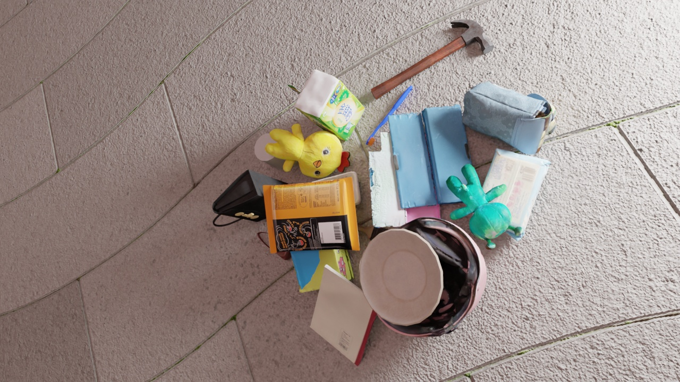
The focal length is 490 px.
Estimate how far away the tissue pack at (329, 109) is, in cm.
119.3
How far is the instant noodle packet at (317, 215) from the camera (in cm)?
109.6
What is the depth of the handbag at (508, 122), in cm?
105.1
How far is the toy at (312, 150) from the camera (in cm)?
120.8
